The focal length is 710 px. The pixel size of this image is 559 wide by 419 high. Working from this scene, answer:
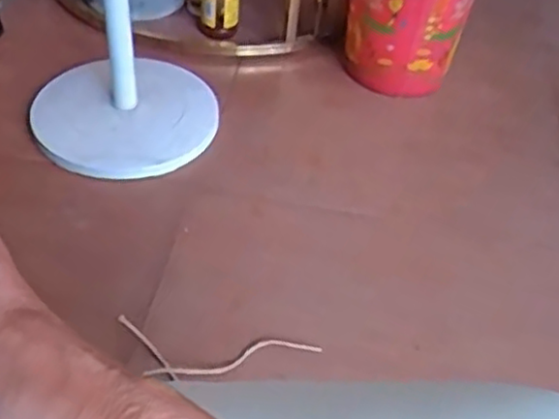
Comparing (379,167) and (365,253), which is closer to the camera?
(365,253)

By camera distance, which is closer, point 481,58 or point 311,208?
point 311,208

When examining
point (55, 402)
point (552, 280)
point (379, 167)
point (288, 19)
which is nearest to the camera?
point (55, 402)

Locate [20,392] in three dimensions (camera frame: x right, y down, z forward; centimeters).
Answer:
(-7.7, 5.5, 21.4)

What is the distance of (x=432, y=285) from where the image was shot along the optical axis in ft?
3.317

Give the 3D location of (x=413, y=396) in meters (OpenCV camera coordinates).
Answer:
(0.058, 0.081, 0.315)

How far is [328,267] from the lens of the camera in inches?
40.81

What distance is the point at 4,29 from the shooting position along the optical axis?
1.288m

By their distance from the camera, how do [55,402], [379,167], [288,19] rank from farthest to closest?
[288,19] → [379,167] → [55,402]

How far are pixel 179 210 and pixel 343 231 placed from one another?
25.1 cm

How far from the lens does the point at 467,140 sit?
1202 millimetres

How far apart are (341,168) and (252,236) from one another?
0.202 metres

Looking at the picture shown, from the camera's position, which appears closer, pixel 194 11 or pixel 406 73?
pixel 406 73

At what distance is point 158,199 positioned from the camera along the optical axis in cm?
108.9

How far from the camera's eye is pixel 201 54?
1.300 m

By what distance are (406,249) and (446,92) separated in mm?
423

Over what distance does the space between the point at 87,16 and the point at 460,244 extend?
827mm

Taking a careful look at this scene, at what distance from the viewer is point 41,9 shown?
4.530 ft

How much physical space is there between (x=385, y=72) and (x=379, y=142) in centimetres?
14.4

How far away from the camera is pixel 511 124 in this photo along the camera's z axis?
1.241 metres

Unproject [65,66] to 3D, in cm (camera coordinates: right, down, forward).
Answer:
(-37.3, -25.0, 122.0)

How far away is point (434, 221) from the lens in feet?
3.454

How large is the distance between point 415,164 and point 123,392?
1021 mm
